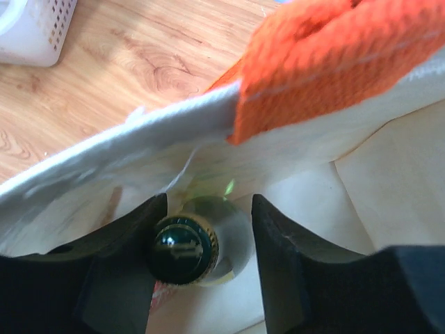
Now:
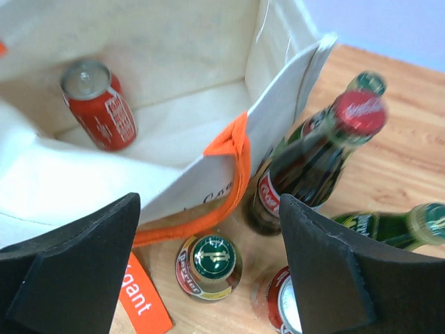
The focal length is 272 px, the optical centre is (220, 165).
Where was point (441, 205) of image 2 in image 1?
out of view
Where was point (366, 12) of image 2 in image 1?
out of view
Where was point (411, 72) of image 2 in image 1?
out of view
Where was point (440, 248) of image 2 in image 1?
out of view
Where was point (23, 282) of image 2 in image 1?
on the gripper
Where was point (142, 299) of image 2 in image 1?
out of view
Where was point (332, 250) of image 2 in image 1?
on the gripper
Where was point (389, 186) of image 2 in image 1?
out of view
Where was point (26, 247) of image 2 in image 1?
on the gripper
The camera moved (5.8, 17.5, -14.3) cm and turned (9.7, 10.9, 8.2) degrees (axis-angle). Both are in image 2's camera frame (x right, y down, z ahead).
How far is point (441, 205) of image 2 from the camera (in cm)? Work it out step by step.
Same point in image 1: out of view, so can't triangulate
Estimated depth ≈ 18.2 cm
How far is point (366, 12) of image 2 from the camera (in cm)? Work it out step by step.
Same point in image 1: out of view, so can't triangulate
Estimated depth ≈ 44.5 cm
